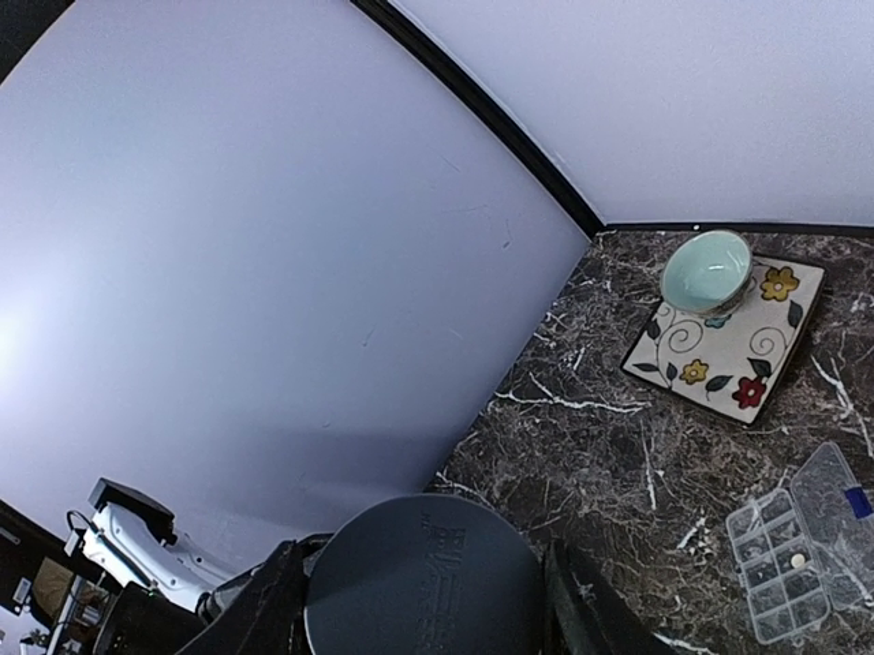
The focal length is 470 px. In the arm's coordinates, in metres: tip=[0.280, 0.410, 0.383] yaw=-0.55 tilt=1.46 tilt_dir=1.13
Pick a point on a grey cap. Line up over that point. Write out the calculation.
Grey cap: at (424, 584)
Spot straight below the gripper: (425, 566)
Offset right in the image ≈ 0.005 m
Offset up in the image ≈ -0.008 m
Image right, in the arm's axes = (cos(yaw), sin(yaw)) = (cos(-0.55), sin(-0.55)) = (0.853, -0.523)
Image up, in the arm's axes = (-sin(yaw), cos(yaw)) = (0.523, 0.853)
Move = offset right × image right + offset up × image up = 0.005 × (0.853, -0.523) + (-0.008) × (0.523, 0.853) = (0.000, -0.009) m
New position = tip + move = (0.280, 0.410) + (0.000, -0.009) = (0.280, 0.401) m
Distance to move = √(0.000² + (-0.009)²) = 0.009 m
Lined up already (within 0.02 m)? 0.009 < 0.02, so yes
